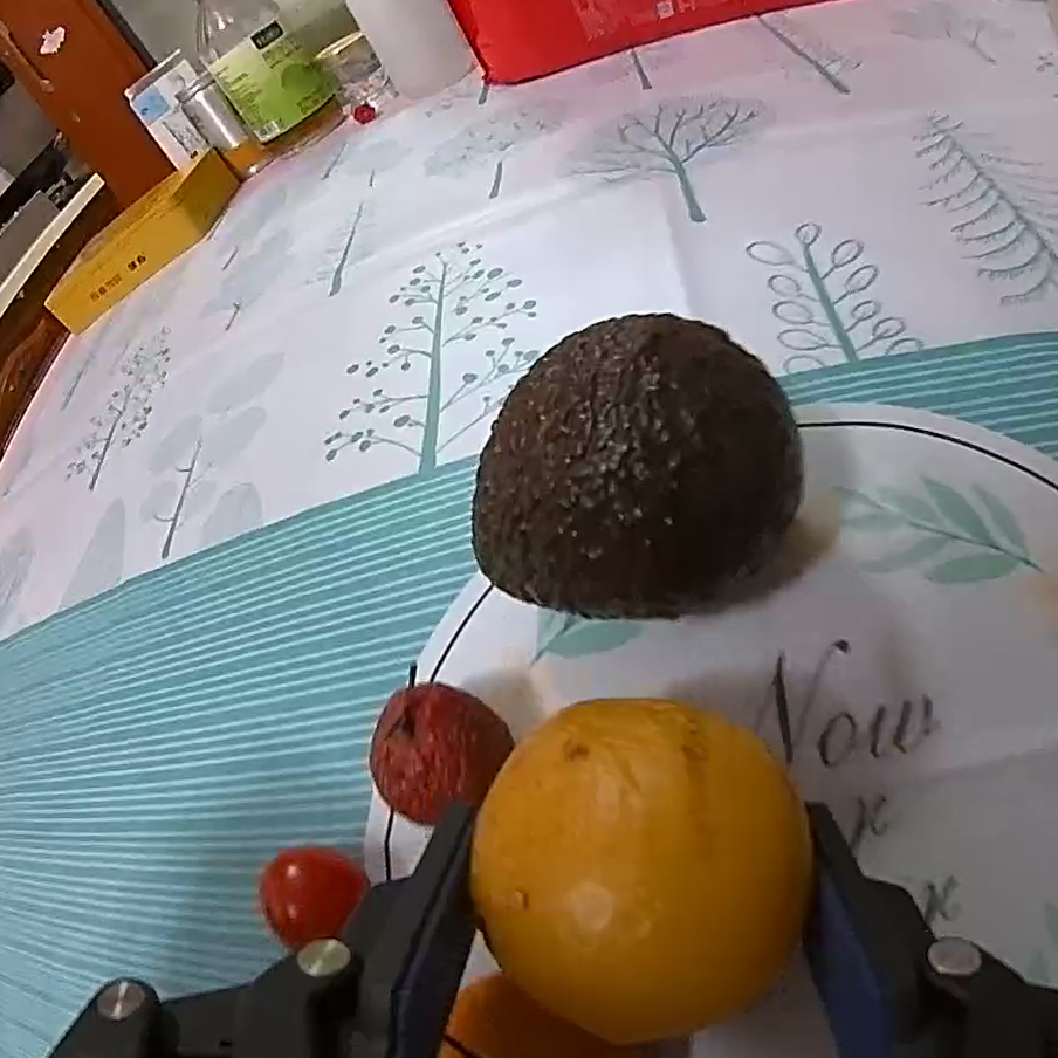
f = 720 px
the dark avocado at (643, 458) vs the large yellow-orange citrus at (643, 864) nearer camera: the large yellow-orange citrus
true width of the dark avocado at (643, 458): 6 centimetres
